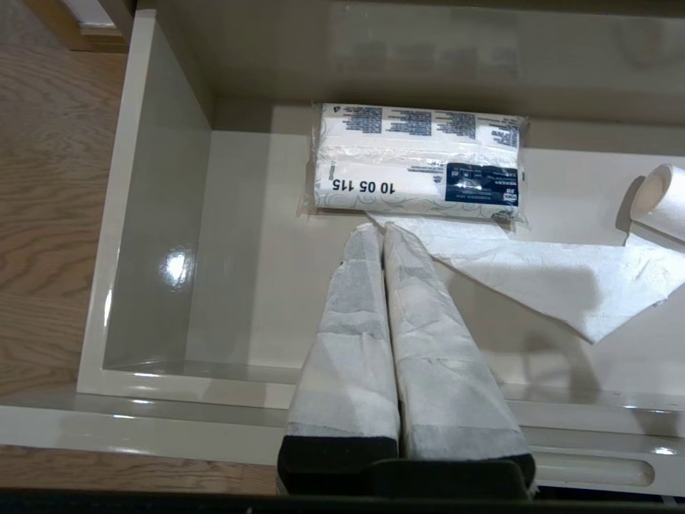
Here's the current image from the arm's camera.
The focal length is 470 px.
- the tissue pack maximum length: 19.8 cm
- required jaw opening for the tissue pack: 10.3 cm
- the tissue pack to the open drawer straight line: 23.8 cm
- depth at the open drawer: 37.3 cm
- the tissue pack depth estimate: 43.6 cm
